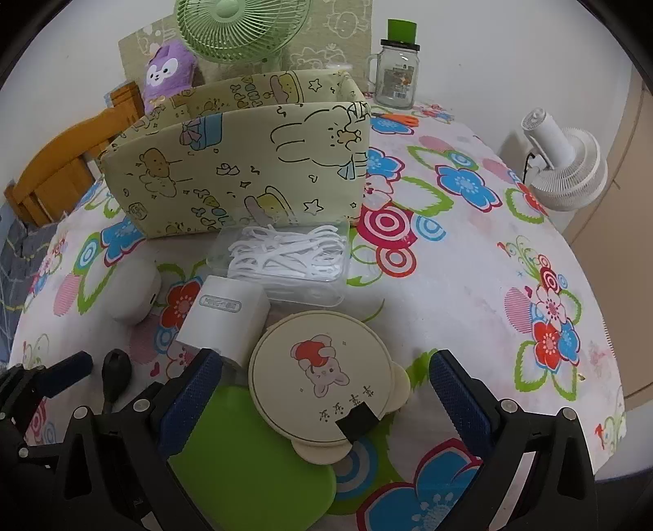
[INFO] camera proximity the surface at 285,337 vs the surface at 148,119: The surface at 285,337.
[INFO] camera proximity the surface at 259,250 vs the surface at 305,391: The surface at 305,391.
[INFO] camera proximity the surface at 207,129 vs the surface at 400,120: The surface at 207,129.
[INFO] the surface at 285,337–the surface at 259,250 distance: 6.1 cm.
